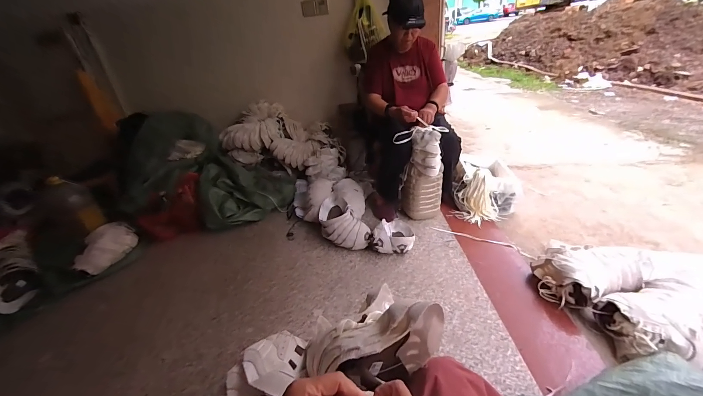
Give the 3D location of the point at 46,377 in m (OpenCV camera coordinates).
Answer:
(-1.080, 0.635, 1.075)

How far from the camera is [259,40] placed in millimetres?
1981

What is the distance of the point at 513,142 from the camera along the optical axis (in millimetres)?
2583

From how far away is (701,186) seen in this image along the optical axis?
176.2 cm

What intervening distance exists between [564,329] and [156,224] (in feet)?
5.55

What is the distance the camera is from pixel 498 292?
112.9cm

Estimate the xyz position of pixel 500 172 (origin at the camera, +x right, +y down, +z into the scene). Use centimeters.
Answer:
(83.6, -14.1, 170.7)

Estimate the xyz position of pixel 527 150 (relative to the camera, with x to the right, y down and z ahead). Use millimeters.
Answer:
(1412, -380, 2433)

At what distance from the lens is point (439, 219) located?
1.55 m

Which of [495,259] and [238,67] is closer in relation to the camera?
[495,259]

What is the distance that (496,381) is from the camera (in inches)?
33.99

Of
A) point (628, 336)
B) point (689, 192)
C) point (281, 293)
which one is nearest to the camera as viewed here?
point (628, 336)

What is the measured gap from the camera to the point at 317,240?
1.46 m

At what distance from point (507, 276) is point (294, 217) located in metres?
1.03

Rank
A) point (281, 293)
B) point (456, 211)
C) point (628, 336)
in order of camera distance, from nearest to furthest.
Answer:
point (628, 336) → point (281, 293) → point (456, 211)

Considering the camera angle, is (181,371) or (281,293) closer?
(181,371)

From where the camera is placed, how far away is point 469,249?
1.33 meters

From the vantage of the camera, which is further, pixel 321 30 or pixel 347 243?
pixel 321 30

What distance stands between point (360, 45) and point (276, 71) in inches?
24.26

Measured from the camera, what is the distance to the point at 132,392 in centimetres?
89.4

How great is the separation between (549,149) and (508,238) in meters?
1.50

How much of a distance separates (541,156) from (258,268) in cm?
221.4

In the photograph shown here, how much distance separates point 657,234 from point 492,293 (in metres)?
0.98
